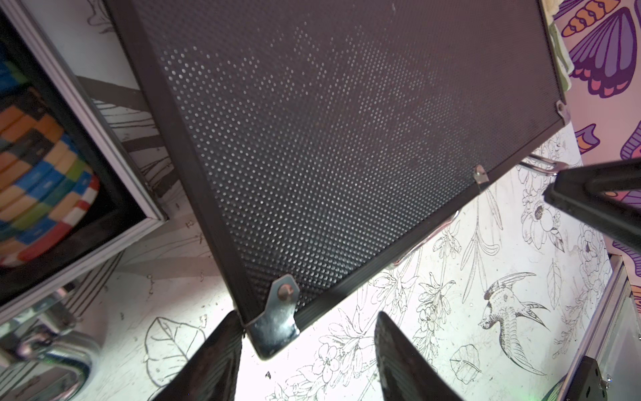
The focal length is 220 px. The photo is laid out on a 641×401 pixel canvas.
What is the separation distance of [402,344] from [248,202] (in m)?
0.067

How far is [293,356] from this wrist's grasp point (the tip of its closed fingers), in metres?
0.069

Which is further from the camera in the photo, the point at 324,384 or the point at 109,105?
the point at 324,384

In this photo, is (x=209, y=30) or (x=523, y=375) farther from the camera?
(x=523, y=375)

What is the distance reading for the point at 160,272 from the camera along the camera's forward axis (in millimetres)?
118

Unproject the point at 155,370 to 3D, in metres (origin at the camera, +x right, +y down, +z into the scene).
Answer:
(-0.079, 0.084, 0.115)

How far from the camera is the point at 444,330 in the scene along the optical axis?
20.6 cm

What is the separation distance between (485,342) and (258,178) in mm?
289

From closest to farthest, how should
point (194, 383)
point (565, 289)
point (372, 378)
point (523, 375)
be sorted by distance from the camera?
1. point (194, 383)
2. point (372, 378)
3. point (523, 375)
4. point (565, 289)

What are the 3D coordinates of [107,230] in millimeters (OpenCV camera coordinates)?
(-75, 12, 83)

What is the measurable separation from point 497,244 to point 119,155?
33.2 centimetres

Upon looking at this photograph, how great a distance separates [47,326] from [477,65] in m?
0.243

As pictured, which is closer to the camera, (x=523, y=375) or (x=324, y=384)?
(x=324, y=384)

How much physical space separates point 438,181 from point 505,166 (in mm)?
71

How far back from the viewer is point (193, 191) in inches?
2.79

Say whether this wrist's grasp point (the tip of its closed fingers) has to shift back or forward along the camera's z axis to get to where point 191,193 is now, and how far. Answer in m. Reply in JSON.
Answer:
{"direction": "back", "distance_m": 0.025}

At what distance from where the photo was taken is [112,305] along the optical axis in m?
0.110

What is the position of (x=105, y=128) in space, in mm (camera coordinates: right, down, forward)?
(-81, -25, 89)

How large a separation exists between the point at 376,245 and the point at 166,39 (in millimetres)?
104

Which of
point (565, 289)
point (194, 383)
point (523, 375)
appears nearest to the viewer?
point (194, 383)

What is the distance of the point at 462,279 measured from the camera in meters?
0.220

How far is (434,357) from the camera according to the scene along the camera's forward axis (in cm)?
19.8

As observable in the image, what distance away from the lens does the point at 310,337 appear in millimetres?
151

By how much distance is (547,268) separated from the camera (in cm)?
29.2

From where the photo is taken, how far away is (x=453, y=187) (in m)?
0.126

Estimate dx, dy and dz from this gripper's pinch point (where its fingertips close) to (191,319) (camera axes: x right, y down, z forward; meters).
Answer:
(-0.065, 0.012, 0.027)

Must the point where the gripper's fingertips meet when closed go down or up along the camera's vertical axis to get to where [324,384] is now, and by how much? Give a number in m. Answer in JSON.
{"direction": "down", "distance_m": 0.070}
